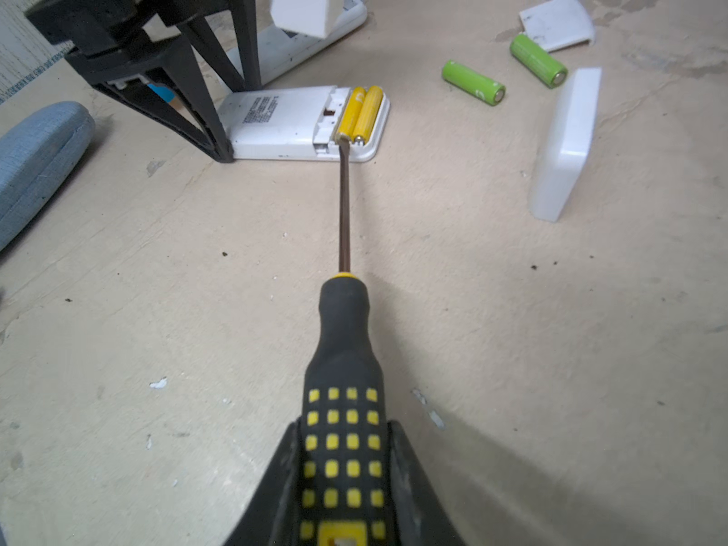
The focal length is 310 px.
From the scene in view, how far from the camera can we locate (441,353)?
12.8cm

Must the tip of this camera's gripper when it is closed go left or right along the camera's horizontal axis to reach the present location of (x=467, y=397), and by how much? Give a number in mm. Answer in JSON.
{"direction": "right", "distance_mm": 46}

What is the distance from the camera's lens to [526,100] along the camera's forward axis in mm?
183

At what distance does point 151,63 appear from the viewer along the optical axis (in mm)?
137

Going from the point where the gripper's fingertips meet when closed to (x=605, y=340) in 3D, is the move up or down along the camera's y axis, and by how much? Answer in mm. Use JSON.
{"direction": "up", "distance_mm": 26}

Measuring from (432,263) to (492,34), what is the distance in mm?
176

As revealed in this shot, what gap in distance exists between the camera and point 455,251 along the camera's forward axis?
5.80 inches

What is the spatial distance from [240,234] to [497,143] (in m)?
0.154

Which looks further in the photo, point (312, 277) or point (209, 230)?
point (209, 230)

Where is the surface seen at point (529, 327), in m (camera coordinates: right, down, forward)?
(0.065, 0.020, 0.126)

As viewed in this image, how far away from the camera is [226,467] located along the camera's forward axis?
123 millimetres

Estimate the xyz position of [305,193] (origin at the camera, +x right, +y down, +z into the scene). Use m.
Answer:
(-0.036, -0.045, 0.184)

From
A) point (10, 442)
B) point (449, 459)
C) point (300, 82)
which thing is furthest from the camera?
point (300, 82)

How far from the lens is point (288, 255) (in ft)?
0.542

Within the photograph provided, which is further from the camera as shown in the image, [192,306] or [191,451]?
[192,306]

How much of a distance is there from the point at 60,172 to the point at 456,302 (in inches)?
12.64

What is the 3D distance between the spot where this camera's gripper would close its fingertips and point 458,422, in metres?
0.047

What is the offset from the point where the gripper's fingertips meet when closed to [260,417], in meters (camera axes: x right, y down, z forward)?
(-0.037, 0.008, 0.035)

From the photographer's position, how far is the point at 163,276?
0.176 metres

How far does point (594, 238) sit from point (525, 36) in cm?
13.6

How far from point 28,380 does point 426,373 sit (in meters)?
0.217

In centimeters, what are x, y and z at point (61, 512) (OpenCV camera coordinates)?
(-13.2, 9.7, 12.6)

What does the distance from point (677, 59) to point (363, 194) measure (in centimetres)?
18.0

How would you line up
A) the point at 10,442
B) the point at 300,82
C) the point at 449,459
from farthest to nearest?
the point at 300,82 > the point at 10,442 > the point at 449,459

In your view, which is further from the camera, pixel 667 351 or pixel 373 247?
pixel 373 247

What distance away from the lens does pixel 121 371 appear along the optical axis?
153 mm

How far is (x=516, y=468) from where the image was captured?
0.107 metres
